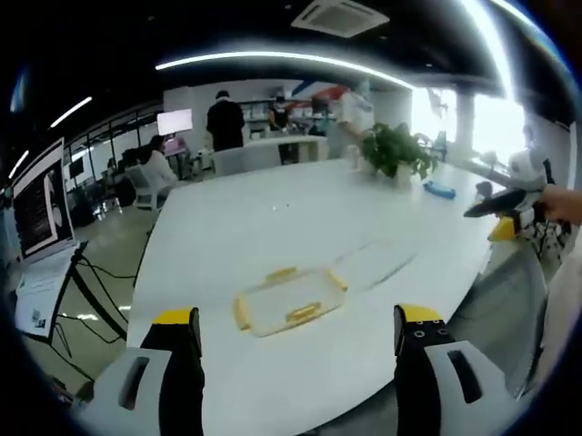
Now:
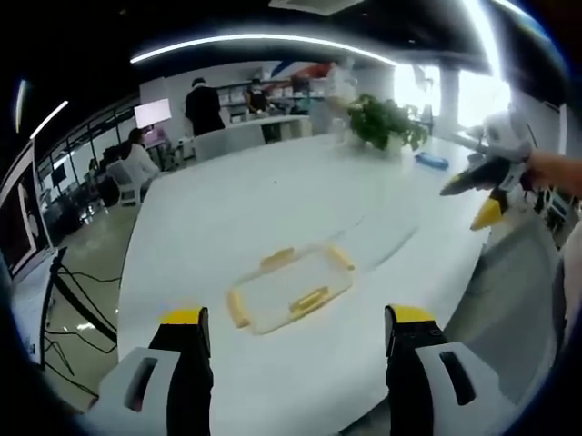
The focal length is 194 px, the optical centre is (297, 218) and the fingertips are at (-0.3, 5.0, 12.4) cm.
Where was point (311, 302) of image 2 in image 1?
[305, 314]
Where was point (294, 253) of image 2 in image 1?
[296, 272]
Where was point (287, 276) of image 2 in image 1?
[288, 291]
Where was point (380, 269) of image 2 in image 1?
[374, 290]
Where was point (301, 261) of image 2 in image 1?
[301, 279]
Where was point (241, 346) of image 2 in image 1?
[242, 346]
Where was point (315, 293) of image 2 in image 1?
[309, 307]
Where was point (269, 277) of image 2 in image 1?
[271, 290]
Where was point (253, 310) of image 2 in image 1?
[254, 316]
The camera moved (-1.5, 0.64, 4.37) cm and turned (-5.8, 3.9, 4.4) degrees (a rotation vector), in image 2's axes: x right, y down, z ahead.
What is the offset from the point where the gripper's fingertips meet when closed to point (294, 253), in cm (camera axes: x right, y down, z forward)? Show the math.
Match in image 1: (296, 272)
Lens distortion: small
Without the rotation = (296, 272) rotated by (5.8, -3.9, -4.4) degrees = (286, 252)
Parallax in x = 286 - 294 = -8 px, too small to triangulate
Depth ~ 34.8 cm
Right of the camera ~ -0.5 cm
Down from the camera ~ 6.5 cm
Offset = (right, down, depth) - fingertips = (-0.5, 6.5, 34.8) - (-0.3, 5.0, 12.4) = (-0.2, 1.5, 22.4) cm
Would the fingertips close on that exact spot? no
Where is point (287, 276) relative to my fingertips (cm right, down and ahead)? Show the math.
Match in image 1: (288, 291)
Lens distortion: small
Without the rotation = (288, 291) rotated by (5.8, -3.9, -4.4) degrees = (280, 271)
Parallax in x = 280 - 287 = -7 px, too small to triangulate
Depth ~ 30.5 cm
Right of the camera ~ -1.5 cm
Down from the camera ~ 9.5 cm
Offset = (right, down, depth) - fingertips = (-1.5, 9.5, 30.5) - (-0.3, 5.0, 12.4) = (-1.2, 4.5, 18.1) cm
Would the fingertips close on that exact spot? no
